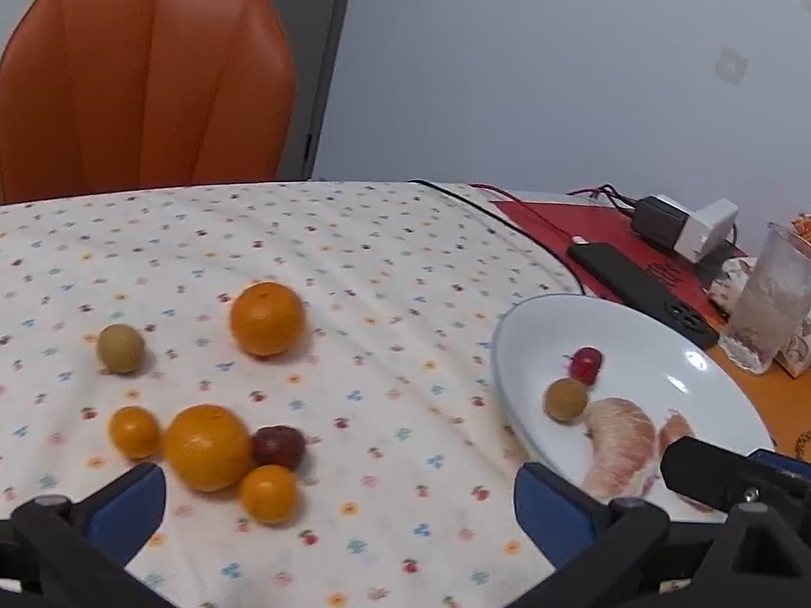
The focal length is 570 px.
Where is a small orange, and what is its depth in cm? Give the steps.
Position in the image: (266, 315)
Opposite edges: (229, 319), (304, 319)
Apparent size = 304 - 229 = 75 px
Actual size: about 4.2 cm
Distance from the camera = focal length * actual size / apparent size = 570 * 4.2 / 75 = 31.9 cm
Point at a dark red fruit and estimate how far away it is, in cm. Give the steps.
Position in the image: (275, 446)
Opposite edges: (252, 441), (304, 451)
Apparent size = sqrt((304 - 252)^2 + (451 - 441)^2) = 53 px
Actual size: about 2.4 cm
Distance from the camera = focal length * actual size / apparent size = 570 * 2.4 / 53 = 25.8 cm
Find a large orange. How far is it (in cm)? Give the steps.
Position in the image: (206, 443)
Opposite edges: (176, 416), (240, 479)
Apparent size = sqrt((240 - 176)^2 + (479 - 416)^2) = 90 px
Actual size: about 3.9 cm
Distance from the camera = focal length * actual size / apparent size = 570 * 3.9 / 90 = 24.7 cm
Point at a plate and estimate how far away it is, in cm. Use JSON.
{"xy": [653, 366], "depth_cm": 37.0}
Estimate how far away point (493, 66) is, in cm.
119.8
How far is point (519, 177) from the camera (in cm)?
119.6
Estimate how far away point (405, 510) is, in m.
0.263
